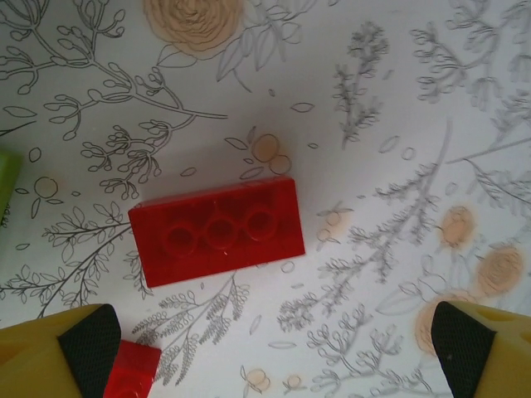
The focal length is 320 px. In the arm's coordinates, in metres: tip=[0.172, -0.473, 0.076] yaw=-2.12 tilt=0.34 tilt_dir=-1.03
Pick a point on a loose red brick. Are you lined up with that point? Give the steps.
Loose red brick: at (217, 230)
Going straight down, the gripper lands at: (258, 271)
Gap right in the picture ≈ -0.015 m
Gap up in the picture ≈ 0.018 m
Picture right, in the arm's axes = (cos(yaw), sin(yaw)) = (cos(-2.12), sin(-2.12)) = (-0.522, -0.853)
Picture up, in the arm's axes = (-sin(yaw), cos(yaw)) = (0.853, -0.522)
Move = gap right × picture right + gap up × picture up = -0.015 × (-0.522, -0.853) + 0.018 × (0.853, -0.522) = (0.023, 0.003) m
New position = tip + move = (0.172, -0.473) + (0.023, 0.003) = (0.195, -0.470) m
Length of the move = √(0.023² + 0.003²) = 0.023 m
Lined up (within 0.02 m)? 0.023 ≥ 0.02, so no
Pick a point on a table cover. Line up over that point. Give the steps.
Table cover: at (373, 99)
Going straight down, the gripper lands at: (258, 271)
Gap right in the picture ≈ 0.058 m
Gap up in the picture ≈ 0.070 m
Picture right, in the arm's axes = (cos(yaw), sin(yaw)) = (cos(-2.12), sin(-2.12)) = (-0.522, -0.853)
Picture up, in the arm's axes = (-sin(yaw), cos(yaw)) = (0.853, -0.522)
Move = gap right × picture right + gap up × picture up = 0.058 × (-0.522, -0.853) + 0.070 × (0.853, -0.522) = (0.029, -0.086) m
New position = tip + move = (0.172, -0.473) + (0.029, -0.086) = (0.201, -0.559) m
Length of the move = √(0.029² + (-0.086)²) = 0.091 m
Lined up before the move (within 0.02 m)? 0.091 ≥ 0.02, so no
